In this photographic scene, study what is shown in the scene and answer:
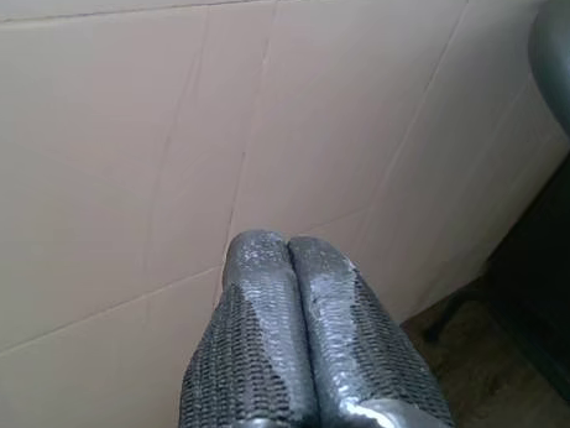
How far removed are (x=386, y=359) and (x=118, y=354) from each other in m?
0.444

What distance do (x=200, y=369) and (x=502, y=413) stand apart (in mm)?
1036

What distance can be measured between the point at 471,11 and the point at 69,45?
1.097ft

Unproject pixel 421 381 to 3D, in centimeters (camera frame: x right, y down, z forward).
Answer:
(1.6, 2.0, 6.2)

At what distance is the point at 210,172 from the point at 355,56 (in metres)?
0.141

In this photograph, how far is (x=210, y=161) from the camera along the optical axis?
0.367 meters

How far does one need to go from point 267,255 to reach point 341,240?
506mm

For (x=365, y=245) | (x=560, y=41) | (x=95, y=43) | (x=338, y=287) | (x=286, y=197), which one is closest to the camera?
(x=338, y=287)

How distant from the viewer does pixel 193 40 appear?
28.8 cm

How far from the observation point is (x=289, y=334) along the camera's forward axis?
64 mm

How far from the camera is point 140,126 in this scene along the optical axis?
12.11 inches

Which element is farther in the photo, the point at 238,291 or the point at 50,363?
the point at 50,363

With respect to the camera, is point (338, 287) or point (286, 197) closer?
point (338, 287)

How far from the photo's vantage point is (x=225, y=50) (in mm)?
307

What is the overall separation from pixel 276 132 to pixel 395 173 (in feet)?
0.661

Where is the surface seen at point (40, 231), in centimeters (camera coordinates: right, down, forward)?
(-15.8, 1.2, 31.5)

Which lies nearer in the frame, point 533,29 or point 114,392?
point 533,29

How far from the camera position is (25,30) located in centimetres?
22.7

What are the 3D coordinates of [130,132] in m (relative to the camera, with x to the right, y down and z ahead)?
(-0.096, -0.050, 0.307)

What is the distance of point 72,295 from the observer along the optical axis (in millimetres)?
368

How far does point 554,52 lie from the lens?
0.357 m

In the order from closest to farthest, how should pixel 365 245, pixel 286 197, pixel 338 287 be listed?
pixel 338 287
pixel 286 197
pixel 365 245

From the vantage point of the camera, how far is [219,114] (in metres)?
0.341
